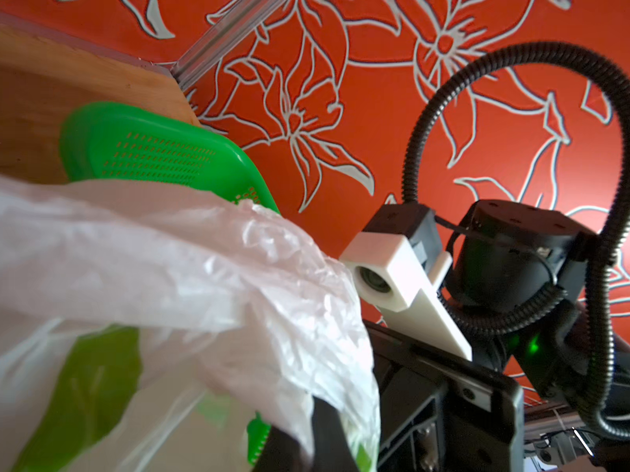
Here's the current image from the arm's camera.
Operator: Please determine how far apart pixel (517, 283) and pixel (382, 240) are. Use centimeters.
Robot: 12.3
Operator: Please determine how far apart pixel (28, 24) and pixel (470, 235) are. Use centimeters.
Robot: 51.0
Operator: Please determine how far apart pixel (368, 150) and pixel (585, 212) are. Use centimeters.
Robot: 40.9
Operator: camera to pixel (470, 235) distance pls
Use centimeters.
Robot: 20.5
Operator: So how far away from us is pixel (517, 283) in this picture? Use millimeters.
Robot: 189
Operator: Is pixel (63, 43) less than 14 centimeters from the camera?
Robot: no
